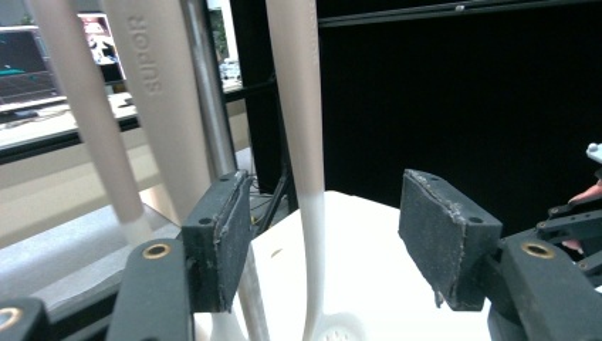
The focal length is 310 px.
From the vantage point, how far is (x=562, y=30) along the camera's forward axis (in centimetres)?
84.8

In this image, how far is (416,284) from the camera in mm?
449

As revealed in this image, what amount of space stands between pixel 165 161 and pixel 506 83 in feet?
3.760

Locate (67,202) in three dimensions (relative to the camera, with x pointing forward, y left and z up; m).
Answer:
(1.325, 1.007, -0.141)

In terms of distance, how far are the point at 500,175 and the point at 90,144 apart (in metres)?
1.234

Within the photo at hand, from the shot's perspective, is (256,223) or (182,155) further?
(256,223)

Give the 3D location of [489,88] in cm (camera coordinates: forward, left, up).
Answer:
(100.6, -62.6, 26.7)

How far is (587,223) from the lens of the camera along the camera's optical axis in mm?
267

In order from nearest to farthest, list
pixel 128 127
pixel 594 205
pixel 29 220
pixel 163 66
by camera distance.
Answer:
pixel 163 66 < pixel 594 205 < pixel 128 127 < pixel 29 220

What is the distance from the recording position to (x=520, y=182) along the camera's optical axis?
104.1 cm

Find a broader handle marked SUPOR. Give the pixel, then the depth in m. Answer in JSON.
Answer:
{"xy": [152, 85], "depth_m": 0.101}

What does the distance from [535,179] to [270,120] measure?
1094 millimetres

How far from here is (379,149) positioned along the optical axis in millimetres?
1341

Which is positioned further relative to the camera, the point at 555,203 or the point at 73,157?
the point at 73,157

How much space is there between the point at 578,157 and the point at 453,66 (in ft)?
1.522

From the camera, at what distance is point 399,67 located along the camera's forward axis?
1165 millimetres

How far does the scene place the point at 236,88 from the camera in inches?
50.55

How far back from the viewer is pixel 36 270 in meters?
1.548

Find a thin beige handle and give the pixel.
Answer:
(301,107)
